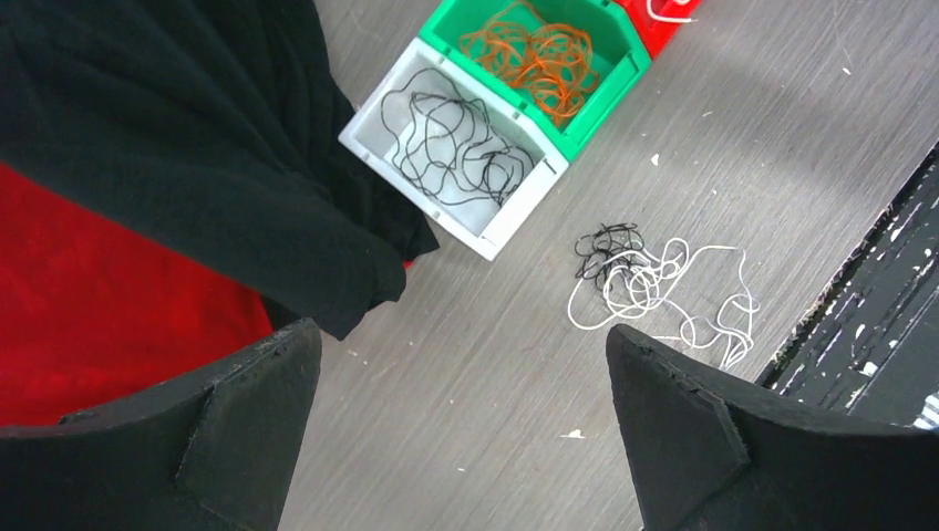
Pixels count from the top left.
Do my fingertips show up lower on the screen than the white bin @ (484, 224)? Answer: Yes.
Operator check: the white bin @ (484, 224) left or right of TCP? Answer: The white bin @ (484, 224)? right.
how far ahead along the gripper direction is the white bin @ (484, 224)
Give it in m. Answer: 0.270 meters.
